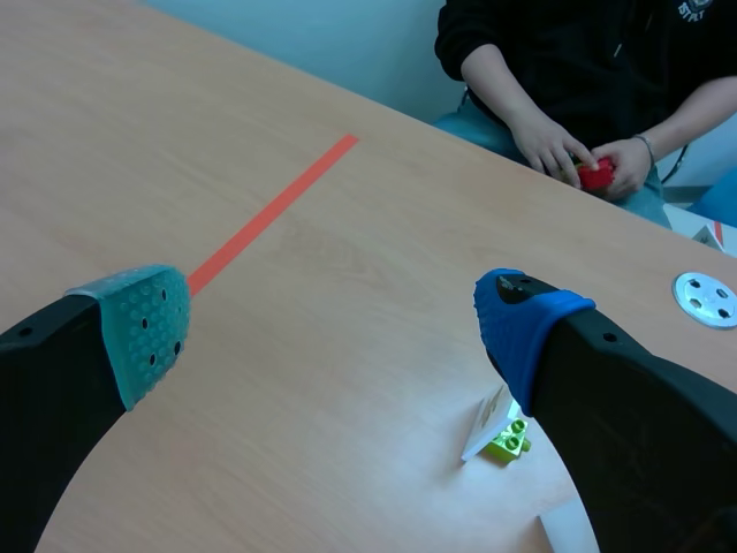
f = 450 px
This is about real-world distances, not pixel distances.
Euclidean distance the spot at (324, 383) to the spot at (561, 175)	20.8 inches
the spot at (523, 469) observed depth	14.5 inches
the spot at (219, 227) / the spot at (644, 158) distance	26.3 inches
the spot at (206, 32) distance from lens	29.0 inches
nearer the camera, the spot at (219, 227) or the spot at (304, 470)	the spot at (304, 470)
